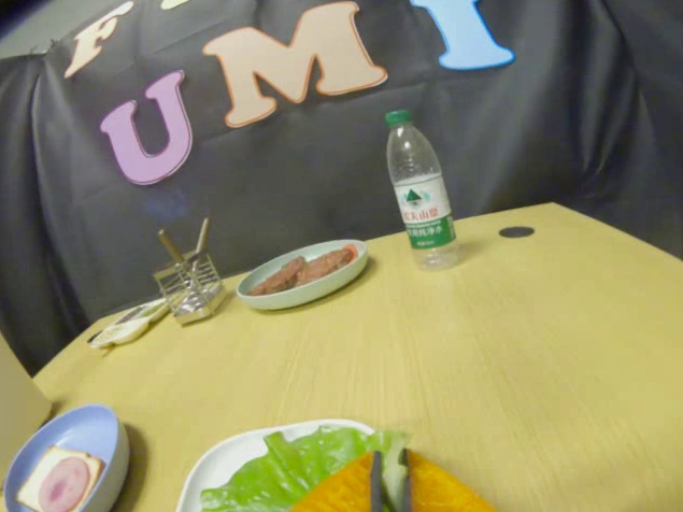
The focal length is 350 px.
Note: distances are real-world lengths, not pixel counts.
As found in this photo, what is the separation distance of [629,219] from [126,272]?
4.348 ft

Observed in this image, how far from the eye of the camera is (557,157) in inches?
25.35

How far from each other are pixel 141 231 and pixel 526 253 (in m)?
0.926

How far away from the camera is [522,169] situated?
666mm

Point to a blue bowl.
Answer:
(93, 435)

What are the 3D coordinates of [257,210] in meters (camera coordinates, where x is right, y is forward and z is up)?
(-0.203, 0.836, 0.131)

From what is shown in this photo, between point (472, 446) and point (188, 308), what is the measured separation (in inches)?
19.61

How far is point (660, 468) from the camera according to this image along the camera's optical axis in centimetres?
8.4

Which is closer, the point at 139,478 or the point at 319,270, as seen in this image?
the point at 139,478

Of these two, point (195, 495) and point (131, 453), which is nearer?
point (195, 495)

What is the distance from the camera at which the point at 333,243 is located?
2.062ft

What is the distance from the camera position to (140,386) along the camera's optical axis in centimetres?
37.7

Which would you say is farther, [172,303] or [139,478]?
[172,303]

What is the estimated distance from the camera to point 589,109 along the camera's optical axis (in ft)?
1.917

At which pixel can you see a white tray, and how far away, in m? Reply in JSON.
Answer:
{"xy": [202, 479], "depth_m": 0.176}

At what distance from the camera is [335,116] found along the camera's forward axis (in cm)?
74.1

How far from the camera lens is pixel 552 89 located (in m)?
0.590

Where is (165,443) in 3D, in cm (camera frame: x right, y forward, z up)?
(-17.0, 24.7, -18.0)

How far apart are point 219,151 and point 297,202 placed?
25.1cm
